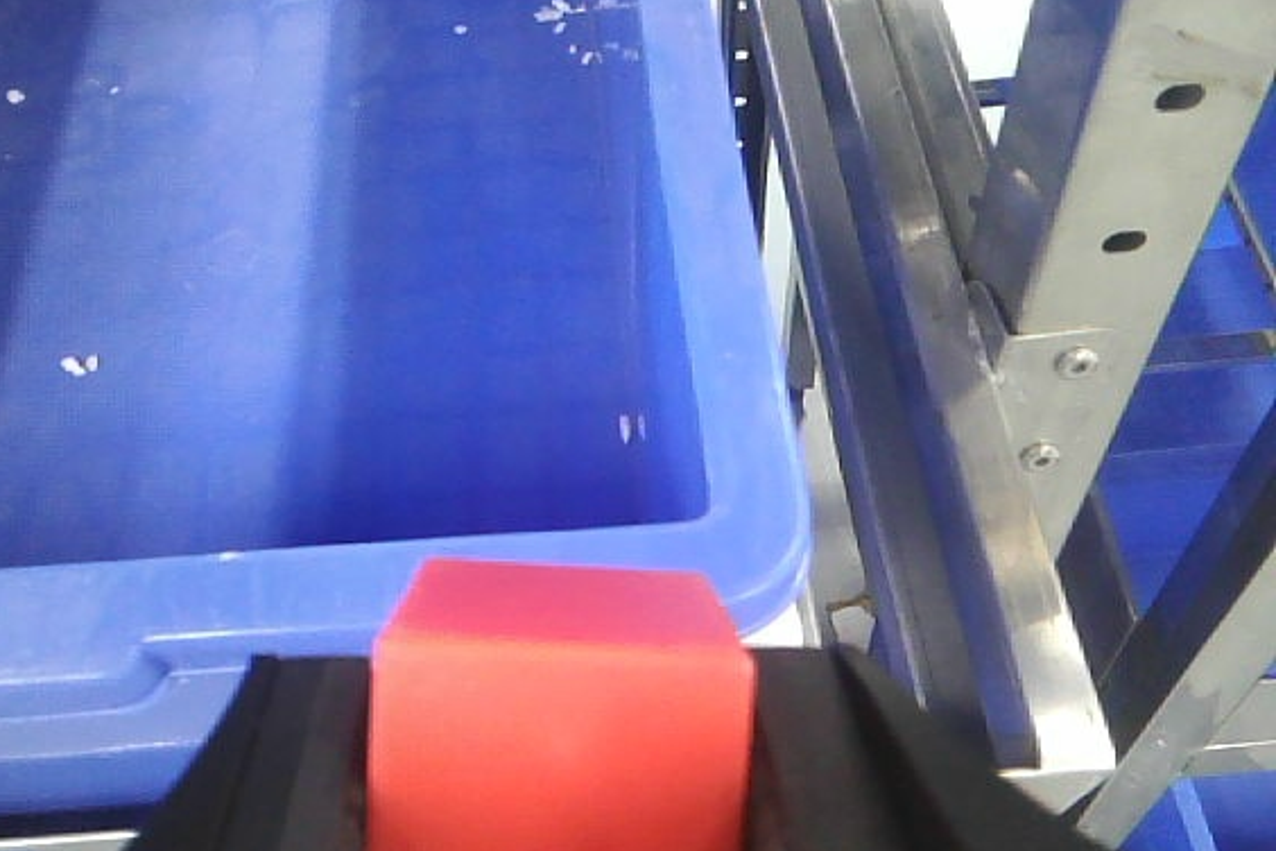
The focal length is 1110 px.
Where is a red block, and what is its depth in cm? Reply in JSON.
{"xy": [559, 777], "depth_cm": 9.5}
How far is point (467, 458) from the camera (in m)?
0.401
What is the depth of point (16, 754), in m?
0.300
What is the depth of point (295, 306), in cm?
44.4
